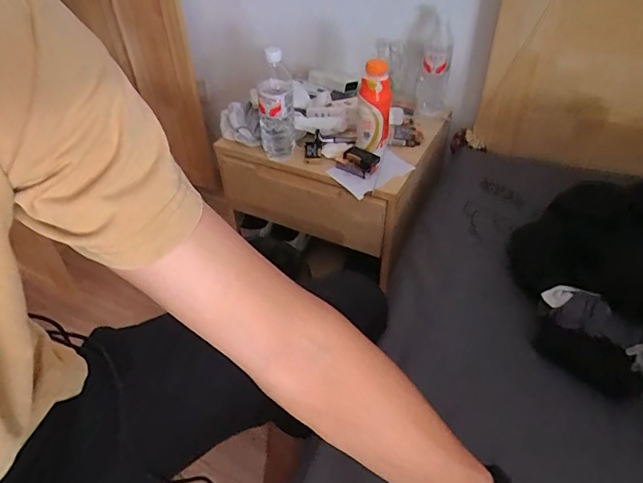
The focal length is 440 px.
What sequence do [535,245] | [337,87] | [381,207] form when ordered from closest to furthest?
[535,245]
[381,207]
[337,87]

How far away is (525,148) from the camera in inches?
39.52

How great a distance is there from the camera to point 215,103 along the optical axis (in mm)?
1547

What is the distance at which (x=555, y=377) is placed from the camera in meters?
0.658

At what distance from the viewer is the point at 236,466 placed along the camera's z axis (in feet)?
3.076

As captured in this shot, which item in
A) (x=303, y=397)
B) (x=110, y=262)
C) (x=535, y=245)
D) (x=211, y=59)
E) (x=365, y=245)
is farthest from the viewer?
(x=211, y=59)

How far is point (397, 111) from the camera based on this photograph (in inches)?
42.67

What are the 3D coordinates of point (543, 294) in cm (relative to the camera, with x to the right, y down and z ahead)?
(33.2, 7.8, 66.3)

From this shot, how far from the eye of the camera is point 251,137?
1003 millimetres

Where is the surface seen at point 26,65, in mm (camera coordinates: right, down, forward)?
(-137, -82, 206)

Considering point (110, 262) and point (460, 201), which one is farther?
point (460, 201)

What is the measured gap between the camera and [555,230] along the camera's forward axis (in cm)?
75.3

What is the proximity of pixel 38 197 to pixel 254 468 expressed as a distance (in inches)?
33.82

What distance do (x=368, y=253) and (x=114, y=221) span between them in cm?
75.1

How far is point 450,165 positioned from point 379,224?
8.55 inches

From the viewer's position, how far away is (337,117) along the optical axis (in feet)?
3.325

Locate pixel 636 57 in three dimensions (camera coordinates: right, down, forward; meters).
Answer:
(0.531, -0.310, 0.750)

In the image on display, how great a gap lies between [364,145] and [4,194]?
2.630 feet

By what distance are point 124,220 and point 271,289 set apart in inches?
4.17

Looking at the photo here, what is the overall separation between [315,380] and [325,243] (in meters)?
0.745

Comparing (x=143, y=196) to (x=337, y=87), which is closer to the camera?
(x=143, y=196)

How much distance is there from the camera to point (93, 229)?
0.252m

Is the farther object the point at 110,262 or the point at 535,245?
the point at 535,245
